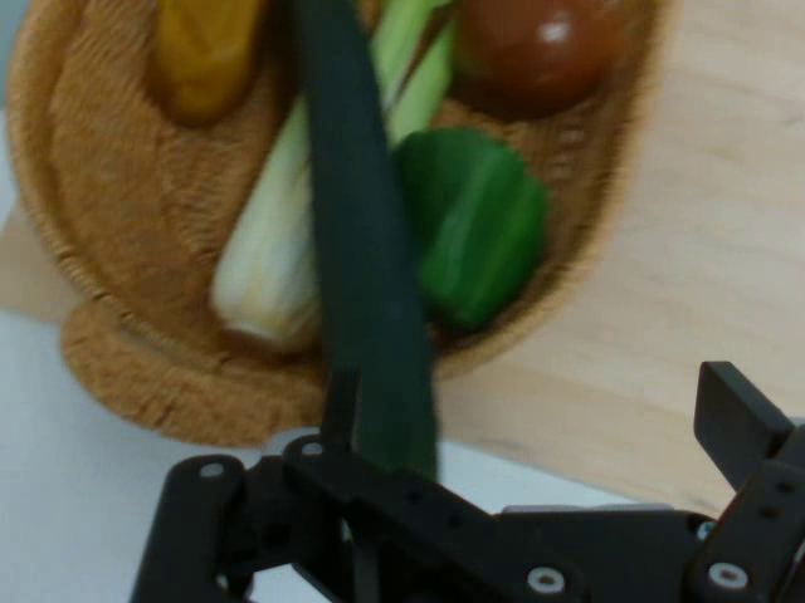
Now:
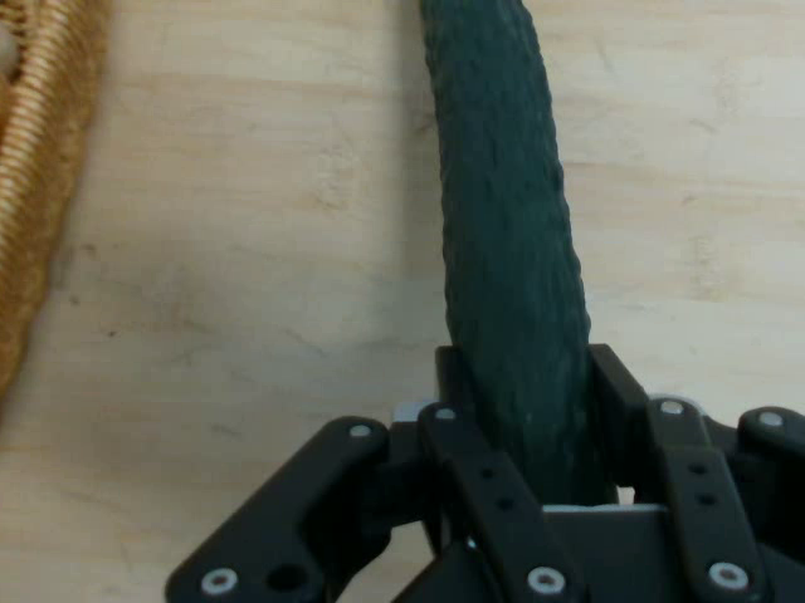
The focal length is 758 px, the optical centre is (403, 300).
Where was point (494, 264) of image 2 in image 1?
out of view
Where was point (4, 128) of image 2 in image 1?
[641, 74]
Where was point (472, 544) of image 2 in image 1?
on the gripper
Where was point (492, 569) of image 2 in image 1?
on the gripper
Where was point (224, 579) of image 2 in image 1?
on the gripper
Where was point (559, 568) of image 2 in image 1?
on the gripper
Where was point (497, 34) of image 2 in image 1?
out of view
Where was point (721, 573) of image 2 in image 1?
on the gripper
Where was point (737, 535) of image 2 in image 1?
on the gripper
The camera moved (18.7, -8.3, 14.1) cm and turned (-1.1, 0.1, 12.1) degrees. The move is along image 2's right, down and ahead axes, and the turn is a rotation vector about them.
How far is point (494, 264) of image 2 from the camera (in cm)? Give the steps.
In image 1: out of view, so can't triangulate
Depth ≈ 17.7 cm
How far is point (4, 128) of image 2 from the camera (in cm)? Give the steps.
In image 1: (641, 74)
Lens distortion: small
Corrected for the turn = (641, 74) rotated by (1.1, -0.1, -12.1) degrees = (587, 13)
Parallax in x = 587 - 4 = 583 px
Pixels from centre = 587 - 403 = 184 px
Depth = (focal length · move right - pixels from centre · move ahead) / parallax = (758 · 18.7 - 184 · 14.1) / 583 = (14174.6 - 2594.4) / 583 = 11580.2 / 583 = 19.9 cm
